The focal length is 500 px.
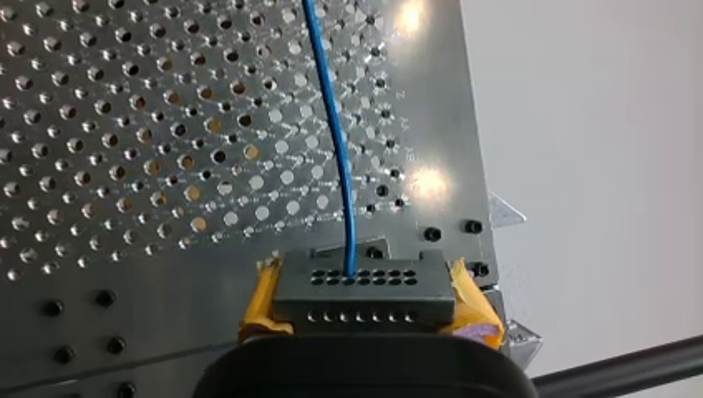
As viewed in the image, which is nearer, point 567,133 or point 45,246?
point 45,246

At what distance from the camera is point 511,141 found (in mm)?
362

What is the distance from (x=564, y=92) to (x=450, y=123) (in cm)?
9.8

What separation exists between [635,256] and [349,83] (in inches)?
10.46

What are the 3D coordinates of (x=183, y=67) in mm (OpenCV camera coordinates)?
(-104, -89, 305)

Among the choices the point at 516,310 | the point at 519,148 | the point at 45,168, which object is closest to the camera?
the point at 45,168

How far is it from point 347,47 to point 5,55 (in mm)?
201

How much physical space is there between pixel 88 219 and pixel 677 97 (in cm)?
42.2

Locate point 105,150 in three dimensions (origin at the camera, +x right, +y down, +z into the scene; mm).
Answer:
(-150, -38, 302)

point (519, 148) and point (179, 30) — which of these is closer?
point (179, 30)

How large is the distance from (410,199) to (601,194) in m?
0.158

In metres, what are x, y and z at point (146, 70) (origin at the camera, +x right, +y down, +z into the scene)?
(-0.125, -0.086, 0.303)

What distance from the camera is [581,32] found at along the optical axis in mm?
359

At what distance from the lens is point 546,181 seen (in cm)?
37.1

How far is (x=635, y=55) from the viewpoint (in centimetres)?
36.9

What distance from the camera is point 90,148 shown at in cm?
30.1

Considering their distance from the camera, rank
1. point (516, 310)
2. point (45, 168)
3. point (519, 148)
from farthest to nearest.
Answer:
1. point (516, 310)
2. point (519, 148)
3. point (45, 168)

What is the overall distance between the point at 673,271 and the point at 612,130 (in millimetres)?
130

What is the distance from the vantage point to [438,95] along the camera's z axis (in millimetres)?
332

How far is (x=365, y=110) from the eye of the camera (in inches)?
12.78

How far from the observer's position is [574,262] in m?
0.389

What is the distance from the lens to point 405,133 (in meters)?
0.330

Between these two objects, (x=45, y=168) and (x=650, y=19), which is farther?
(x=650, y=19)
